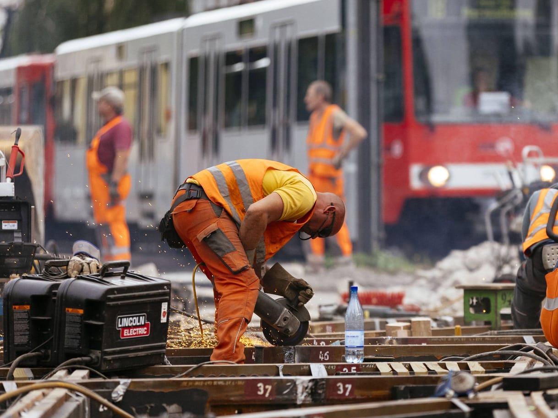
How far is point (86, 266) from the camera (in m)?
15.078
